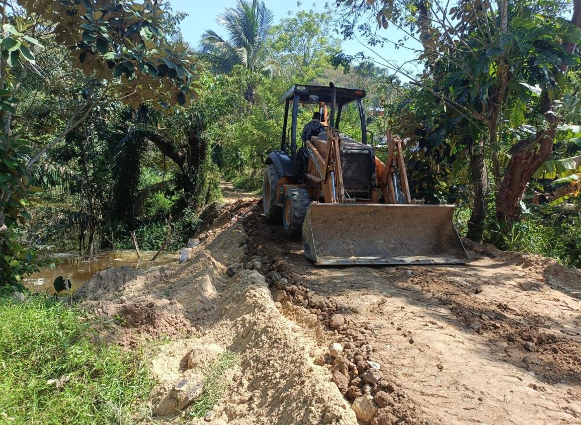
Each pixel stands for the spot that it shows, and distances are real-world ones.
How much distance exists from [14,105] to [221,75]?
617cm

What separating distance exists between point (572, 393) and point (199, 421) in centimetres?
257

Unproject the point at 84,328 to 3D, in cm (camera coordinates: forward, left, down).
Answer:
(421, 198, 112)

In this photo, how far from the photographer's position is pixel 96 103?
242 inches

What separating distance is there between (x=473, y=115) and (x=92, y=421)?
6957mm

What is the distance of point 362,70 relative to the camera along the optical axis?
1382 centimetres

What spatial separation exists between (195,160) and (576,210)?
9985 millimetres

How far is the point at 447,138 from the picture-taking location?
27.1 ft

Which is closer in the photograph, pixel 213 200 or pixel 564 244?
pixel 564 244

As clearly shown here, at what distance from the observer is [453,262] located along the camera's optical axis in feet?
19.9

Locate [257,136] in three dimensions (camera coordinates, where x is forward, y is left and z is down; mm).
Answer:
(17391, 1299, -3017)

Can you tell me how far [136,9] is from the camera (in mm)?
5395

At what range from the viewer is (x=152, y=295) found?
524 cm

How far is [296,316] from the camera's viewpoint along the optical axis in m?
4.43

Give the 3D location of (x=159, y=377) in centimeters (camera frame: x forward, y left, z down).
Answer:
(377, 113, 143)

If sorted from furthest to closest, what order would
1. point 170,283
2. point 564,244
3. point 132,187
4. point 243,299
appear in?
point 132,187 > point 564,244 > point 170,283 > point 243,299

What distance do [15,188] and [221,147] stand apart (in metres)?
10.2

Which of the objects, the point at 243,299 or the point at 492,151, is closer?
the point at 243,299

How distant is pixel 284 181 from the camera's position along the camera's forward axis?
8.12 metres

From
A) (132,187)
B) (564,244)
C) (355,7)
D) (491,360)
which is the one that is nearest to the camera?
(491,360)

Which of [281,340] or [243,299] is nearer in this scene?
[281,340]

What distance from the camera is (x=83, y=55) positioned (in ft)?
17.9

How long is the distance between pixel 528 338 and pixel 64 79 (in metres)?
9.23
